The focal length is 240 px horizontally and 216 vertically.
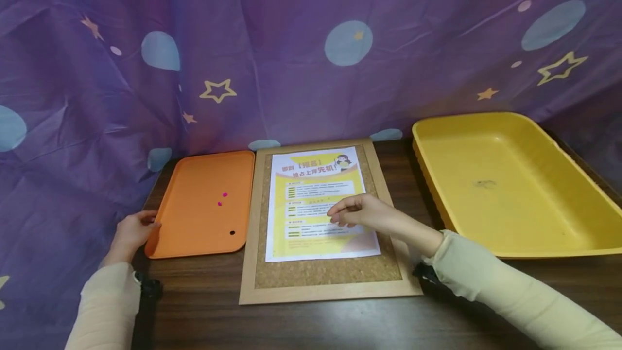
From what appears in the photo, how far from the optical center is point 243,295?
0.405m

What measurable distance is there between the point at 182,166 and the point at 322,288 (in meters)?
0.481

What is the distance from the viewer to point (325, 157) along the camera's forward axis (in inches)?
23.40

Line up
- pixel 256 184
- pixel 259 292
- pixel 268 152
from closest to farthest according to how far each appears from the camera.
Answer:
pixel 259 292 → pixel 256 184 → pixel 268 152

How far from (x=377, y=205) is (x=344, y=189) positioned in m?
0.169

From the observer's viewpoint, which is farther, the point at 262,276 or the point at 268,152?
the point at 268,152

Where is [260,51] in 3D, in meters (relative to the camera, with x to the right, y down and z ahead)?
(-0.070, -0.225, 0.388)

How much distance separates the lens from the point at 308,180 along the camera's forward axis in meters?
0.552

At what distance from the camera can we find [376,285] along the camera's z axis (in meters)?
0.390

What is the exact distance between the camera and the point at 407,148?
58.4 centimetres

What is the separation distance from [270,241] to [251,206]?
0.101 m

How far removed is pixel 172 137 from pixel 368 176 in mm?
492

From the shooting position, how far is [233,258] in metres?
0.469

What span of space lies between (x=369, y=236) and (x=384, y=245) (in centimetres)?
3.1

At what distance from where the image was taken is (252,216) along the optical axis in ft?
1.663

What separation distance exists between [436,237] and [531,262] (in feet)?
0.782

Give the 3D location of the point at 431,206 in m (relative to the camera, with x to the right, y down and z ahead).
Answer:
(0.262, 0.067, 0.484)

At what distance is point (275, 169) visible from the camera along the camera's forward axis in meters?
0.585

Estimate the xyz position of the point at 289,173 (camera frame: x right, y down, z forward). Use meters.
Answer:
(-0.033, -0.007, 0.572)

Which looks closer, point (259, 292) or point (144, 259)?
point (259, 292)

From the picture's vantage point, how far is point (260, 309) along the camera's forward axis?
40.4 centimetres

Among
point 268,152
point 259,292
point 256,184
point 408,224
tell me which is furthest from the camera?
point 268,152

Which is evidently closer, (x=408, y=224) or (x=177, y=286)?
(x=408, y=224)
